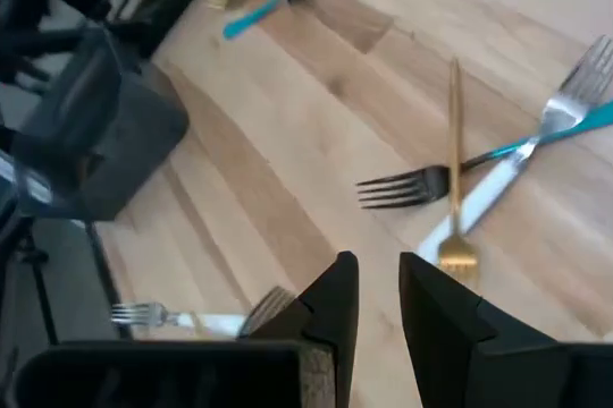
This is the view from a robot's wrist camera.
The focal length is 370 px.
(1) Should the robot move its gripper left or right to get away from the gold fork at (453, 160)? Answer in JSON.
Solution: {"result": "left"}
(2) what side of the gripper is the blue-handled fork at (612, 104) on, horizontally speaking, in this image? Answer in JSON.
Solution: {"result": "right"}
